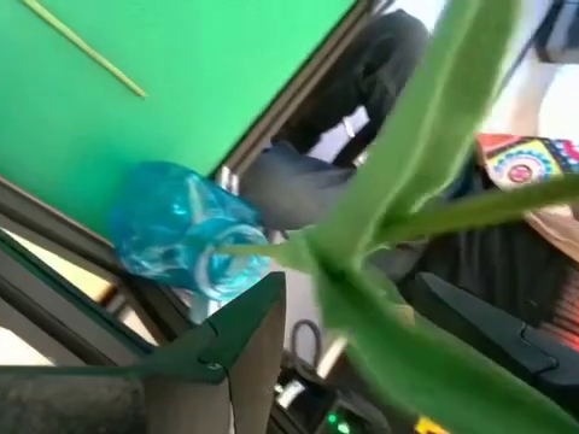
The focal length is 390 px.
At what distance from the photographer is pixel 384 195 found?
8.9 cm

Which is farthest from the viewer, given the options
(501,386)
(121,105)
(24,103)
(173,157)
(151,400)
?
(173,157)

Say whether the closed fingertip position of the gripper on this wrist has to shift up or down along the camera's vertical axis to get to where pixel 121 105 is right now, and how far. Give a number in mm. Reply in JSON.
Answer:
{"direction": "up", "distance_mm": 99}

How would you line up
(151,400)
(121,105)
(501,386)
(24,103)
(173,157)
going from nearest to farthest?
(151,400), (501,386), (24,103), (121,105), (173,157)

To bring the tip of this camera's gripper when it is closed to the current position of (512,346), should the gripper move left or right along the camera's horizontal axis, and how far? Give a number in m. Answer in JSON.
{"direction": "right", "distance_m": 0.023}

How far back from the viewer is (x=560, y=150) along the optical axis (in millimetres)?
1714

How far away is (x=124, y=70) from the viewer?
10.73 inches

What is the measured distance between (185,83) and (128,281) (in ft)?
0.503

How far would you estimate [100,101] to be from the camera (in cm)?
27.0

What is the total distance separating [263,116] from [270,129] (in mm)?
14

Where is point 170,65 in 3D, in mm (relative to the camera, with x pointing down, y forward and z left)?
(-111, 291, 87)

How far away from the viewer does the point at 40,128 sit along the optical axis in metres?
0.253

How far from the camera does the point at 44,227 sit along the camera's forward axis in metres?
0.261

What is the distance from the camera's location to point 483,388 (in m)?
0.066

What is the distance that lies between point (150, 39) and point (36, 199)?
0.438 feet

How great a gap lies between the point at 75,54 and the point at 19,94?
41 millimetres

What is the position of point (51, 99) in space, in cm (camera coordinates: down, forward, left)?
(-7.4, 25.1, 15.0)

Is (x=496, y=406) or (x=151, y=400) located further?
(x=496, y=406)

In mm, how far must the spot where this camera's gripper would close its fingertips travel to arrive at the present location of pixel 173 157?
243

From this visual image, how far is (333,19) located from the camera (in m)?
0.370

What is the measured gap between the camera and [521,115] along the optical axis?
2697mm

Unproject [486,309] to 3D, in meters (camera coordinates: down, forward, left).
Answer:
(0.019, 0.078, -0.040)

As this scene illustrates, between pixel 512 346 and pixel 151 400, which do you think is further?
pixel 512 346

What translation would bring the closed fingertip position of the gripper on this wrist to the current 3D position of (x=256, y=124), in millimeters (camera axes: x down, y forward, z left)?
(-104, 246, 43)

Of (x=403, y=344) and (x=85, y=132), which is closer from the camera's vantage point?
(x=403, y=344)

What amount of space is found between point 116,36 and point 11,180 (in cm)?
11.5
